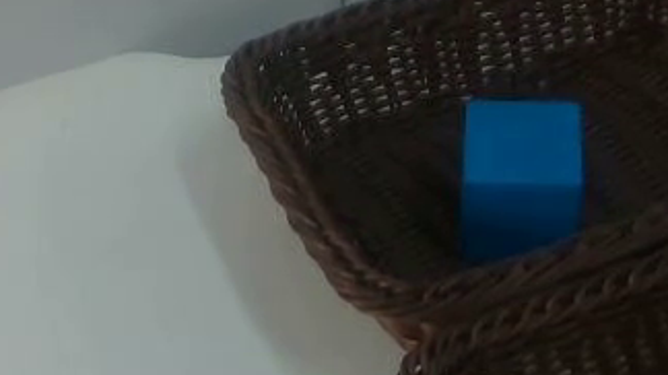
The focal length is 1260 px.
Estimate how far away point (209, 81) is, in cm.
69.5
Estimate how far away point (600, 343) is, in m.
0.501
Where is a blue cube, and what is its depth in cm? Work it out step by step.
Position in the image: (522, 190)
Opposite edges: (462, 182), (582, 182)
Apparent size = 582 - 462 = 120 px
Actual size ≈ 4.9 cm
Distance from the camera = focal length · actual size / apparent size = 1260 · 4.9 / 120 = 51.5 cm
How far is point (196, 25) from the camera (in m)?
0.722
